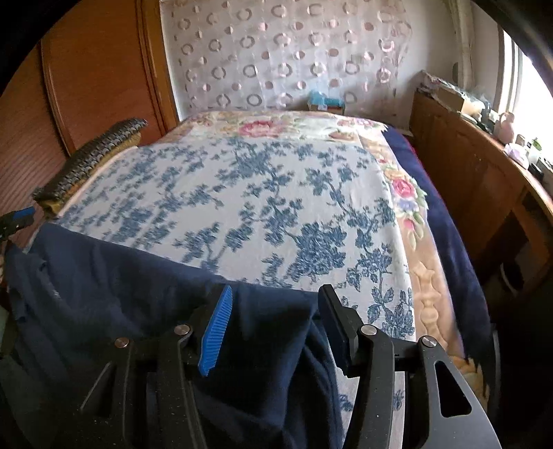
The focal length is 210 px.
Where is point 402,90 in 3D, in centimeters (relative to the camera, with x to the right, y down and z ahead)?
(113.3, -132.1, 137.2)

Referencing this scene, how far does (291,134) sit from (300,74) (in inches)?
46.18

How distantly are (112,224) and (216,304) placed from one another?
0.778ft

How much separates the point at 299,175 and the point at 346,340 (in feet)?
0.721

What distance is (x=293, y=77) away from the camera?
5.032ft

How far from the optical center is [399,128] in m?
1.634

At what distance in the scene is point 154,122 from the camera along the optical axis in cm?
105.4

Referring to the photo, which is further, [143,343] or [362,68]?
[362,68]

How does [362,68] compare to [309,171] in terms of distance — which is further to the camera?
[362,68]

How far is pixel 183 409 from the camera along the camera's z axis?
0.039 metres

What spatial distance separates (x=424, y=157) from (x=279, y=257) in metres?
1.822

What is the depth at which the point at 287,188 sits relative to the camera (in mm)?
243

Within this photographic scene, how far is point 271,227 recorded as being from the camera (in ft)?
0.667

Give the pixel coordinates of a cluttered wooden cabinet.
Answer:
(467, 173)

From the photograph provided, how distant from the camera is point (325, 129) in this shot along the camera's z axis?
3.069 feet

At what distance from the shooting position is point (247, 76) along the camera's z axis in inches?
61.79

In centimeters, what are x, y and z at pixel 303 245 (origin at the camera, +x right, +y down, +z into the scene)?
(2.4, 0.7, 18.6)

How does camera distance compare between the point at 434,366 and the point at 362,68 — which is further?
the point at 362,68
